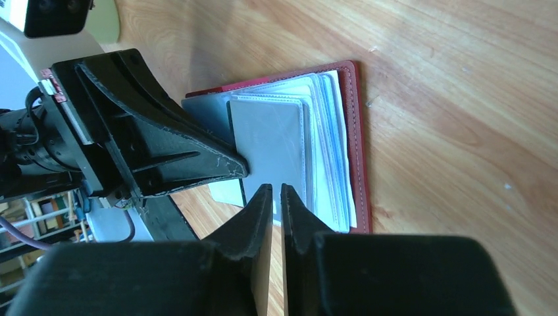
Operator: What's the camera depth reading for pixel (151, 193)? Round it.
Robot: 20 centimeters
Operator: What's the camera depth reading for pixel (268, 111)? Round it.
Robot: 17 centimeters
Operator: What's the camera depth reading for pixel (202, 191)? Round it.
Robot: 30 centimeters
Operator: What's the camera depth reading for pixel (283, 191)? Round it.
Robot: 13 centimeters
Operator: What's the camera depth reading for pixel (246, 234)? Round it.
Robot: 8 centimeters
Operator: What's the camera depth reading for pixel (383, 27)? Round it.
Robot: 13 centimeters
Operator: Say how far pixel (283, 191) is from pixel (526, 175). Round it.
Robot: 10 centimeters
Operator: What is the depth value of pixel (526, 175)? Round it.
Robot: 11 centimeters
